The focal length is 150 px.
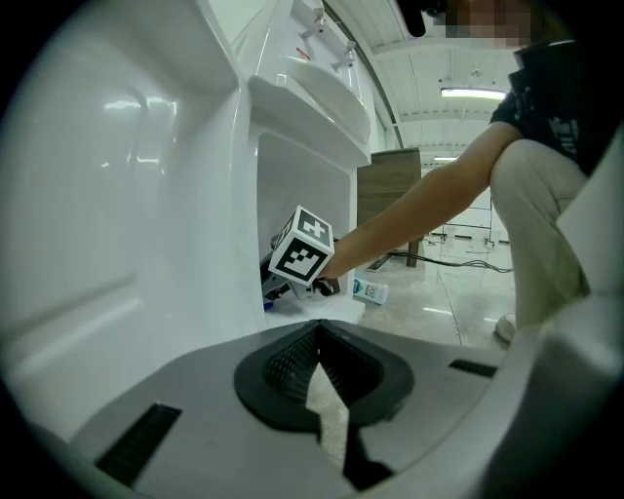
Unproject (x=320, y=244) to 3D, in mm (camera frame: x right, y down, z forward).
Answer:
(7, -5, 177)

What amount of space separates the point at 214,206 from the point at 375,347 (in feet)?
0.435

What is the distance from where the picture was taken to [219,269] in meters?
0.098

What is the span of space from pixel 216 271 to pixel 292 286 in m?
0.125

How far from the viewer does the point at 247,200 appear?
13.6 cm

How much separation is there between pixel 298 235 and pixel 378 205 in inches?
35.48

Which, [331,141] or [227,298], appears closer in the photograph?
[227,298]

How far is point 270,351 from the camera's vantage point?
6.4cm

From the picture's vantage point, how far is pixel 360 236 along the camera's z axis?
8.21 inches

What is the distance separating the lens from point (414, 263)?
81.5cm

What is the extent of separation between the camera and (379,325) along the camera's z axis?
0.334m

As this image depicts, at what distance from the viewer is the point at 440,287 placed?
0.509 metres

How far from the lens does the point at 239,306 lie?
0.115 metres

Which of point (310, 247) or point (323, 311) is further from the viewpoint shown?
point (323, 311)

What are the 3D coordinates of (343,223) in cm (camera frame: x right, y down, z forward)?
(7.0, -5.9, 34.2)

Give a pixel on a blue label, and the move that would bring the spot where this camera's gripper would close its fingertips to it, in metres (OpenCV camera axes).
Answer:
(370, 291), offset (0.171, 0.084, 0.328)

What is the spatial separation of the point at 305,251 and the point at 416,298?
1.616 feet

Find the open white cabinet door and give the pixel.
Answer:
(117, 195)

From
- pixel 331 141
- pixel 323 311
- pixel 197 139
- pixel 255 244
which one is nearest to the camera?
pixel 197 139
